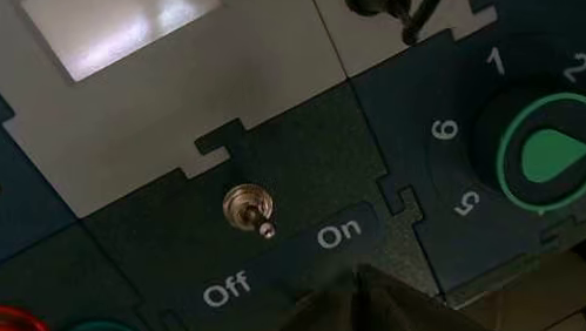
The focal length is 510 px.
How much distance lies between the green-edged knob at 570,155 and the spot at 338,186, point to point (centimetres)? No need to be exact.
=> Close to 8 centimetres.
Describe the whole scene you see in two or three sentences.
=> A tilted view shows a panel of dark and light grey pieces that fit together like a jigsaw. A metal toggle switch sits above the words Off and On, and a green dial ringed with numbers is at the right. Parts of red and teal round objects show at the bottom left, and a bright rectangle is at the top left.
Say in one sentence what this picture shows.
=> It shows a close-up of a panel made of interlocking dark and pale pieces, with a metal toggle switch and a green numbered dial.
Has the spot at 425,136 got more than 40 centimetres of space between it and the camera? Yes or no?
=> No.
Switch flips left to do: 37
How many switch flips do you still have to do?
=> 37 switch flips
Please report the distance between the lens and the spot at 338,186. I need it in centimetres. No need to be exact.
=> Close to 18 centimetres.
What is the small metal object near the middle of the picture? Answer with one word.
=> Switch
